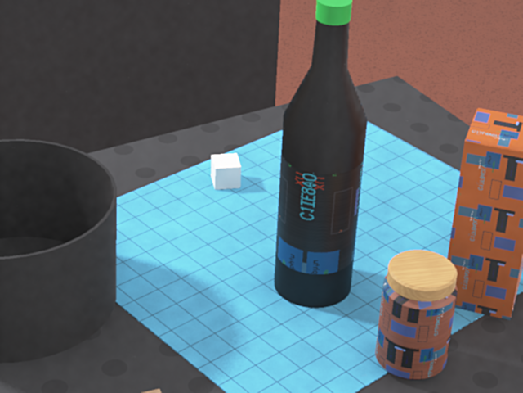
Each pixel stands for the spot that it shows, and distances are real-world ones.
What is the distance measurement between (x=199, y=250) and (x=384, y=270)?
0.188 metres

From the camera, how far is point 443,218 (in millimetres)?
1303

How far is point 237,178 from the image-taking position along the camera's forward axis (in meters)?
1.329

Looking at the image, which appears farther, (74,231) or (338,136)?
(74,231)

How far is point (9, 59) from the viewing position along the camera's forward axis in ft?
5.353

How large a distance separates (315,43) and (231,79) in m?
0.806

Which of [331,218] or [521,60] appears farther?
[521,60]

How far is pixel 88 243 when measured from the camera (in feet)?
3.464

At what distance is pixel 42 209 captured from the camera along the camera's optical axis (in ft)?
3.993

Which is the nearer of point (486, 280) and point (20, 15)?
point (486, 280)

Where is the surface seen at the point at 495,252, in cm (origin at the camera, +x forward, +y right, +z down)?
(112.4, 21.7, 5.2)

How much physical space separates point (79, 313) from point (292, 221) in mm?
211

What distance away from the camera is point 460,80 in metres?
3.585

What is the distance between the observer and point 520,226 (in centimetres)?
110.1

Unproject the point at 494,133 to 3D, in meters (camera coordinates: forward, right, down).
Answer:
(1.089, 0.209, -0.057)

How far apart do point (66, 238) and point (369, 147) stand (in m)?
0.392

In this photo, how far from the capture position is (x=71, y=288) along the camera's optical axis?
3.488ft
